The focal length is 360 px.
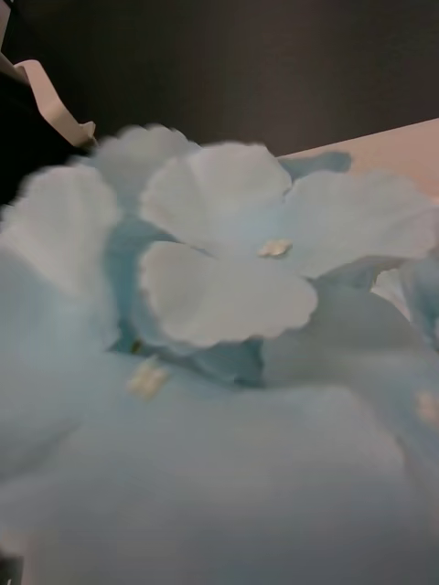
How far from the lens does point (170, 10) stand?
0.792m

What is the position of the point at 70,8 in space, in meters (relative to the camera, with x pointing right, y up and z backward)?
(-0.414, 0.804, -1.001)

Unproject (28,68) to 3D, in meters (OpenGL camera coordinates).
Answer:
(-0.407, 0.486, -0.765)

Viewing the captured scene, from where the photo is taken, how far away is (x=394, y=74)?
1.364ft

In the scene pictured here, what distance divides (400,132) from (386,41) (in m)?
0.144

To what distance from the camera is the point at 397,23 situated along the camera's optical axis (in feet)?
1.437

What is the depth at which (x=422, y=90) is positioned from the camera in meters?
0.395

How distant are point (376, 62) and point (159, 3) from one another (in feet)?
2.099

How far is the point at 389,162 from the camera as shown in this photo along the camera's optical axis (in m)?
0.383

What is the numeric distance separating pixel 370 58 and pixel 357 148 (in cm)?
14.2

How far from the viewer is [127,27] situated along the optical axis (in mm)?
860

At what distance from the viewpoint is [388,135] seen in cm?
39.3

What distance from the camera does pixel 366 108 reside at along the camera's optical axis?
1.381ft

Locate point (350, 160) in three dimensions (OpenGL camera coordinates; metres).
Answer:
(0.150, 0.149, -0.402)

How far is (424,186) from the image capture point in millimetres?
363

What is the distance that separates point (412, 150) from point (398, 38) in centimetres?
16.7
